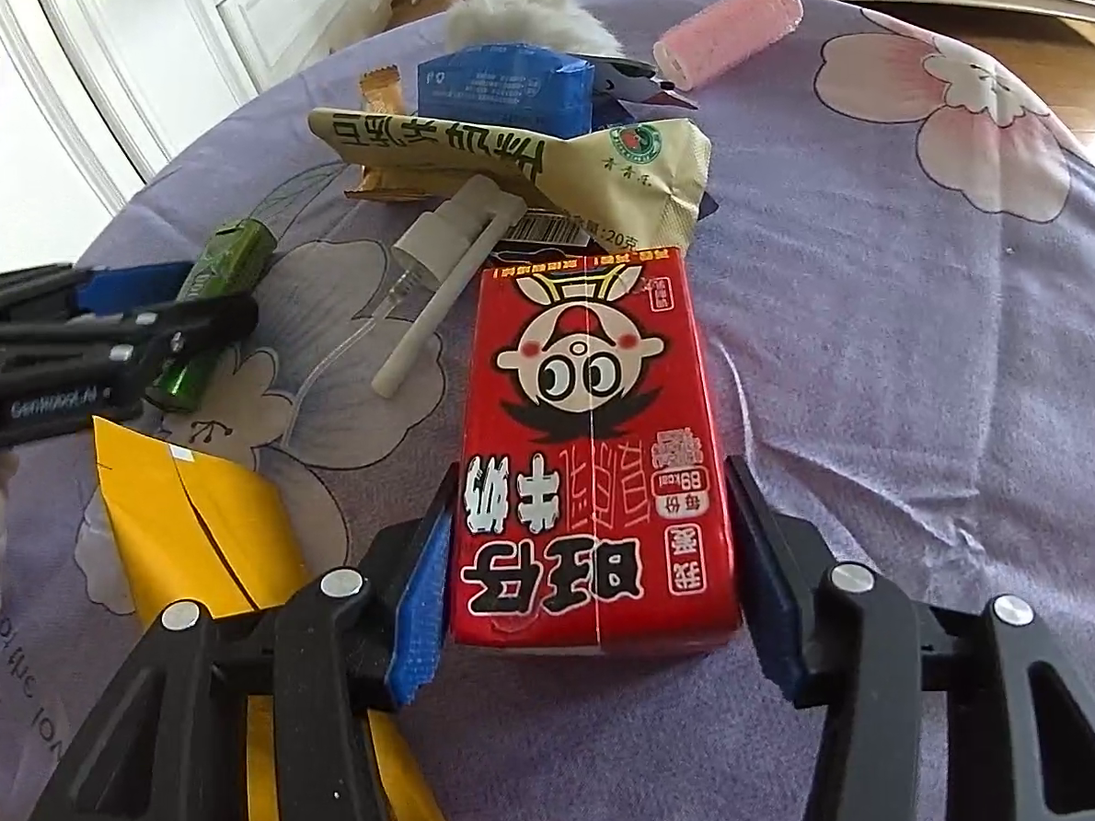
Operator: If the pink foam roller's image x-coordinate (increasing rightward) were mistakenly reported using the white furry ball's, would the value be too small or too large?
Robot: too small
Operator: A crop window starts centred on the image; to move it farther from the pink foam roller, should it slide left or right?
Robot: left
